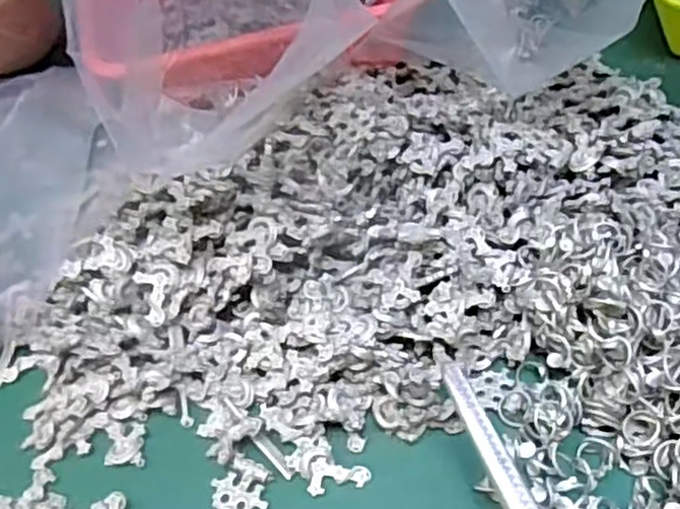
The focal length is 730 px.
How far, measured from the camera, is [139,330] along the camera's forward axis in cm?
53.6

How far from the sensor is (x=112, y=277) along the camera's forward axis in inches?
21.29

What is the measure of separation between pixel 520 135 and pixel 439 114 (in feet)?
0.205

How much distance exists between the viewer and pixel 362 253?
515 mm

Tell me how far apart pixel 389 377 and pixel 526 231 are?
0.147 m

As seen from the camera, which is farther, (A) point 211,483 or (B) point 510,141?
(B) point 510,141

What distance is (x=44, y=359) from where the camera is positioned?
0.566m

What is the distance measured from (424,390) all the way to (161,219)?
23.2 cm

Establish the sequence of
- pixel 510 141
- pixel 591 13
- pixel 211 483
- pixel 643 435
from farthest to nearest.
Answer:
1. pixel 591 13
2. pixel 510 141
3. pixel 211 483
4. pixel 643 435

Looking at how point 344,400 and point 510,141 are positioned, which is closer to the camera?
point 344,400

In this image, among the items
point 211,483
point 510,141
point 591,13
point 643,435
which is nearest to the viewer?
point 643,435

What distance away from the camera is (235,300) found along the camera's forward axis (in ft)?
1.771

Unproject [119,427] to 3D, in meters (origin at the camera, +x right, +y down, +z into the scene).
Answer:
(-0.148, 0.122, 0.515)

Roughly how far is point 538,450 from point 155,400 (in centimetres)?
26.3

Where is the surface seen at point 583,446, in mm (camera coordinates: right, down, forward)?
(153, 121, 428)

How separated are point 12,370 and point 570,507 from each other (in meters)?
0.410

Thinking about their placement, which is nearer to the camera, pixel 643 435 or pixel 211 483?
pixel 643 435

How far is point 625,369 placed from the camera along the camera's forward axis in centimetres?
42.5

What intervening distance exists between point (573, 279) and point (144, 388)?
0.298m

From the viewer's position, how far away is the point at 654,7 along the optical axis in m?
0.706

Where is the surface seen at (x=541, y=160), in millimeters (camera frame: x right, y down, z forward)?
(152, -68, 542)

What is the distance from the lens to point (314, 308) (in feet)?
1.655

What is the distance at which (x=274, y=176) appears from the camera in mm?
539
